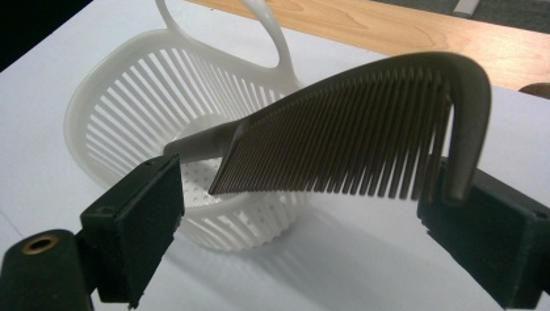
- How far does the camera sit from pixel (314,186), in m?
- The camera is 0.092 m from pixel (314,186).
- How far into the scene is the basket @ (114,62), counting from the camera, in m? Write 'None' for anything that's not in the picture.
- 0.177 m.
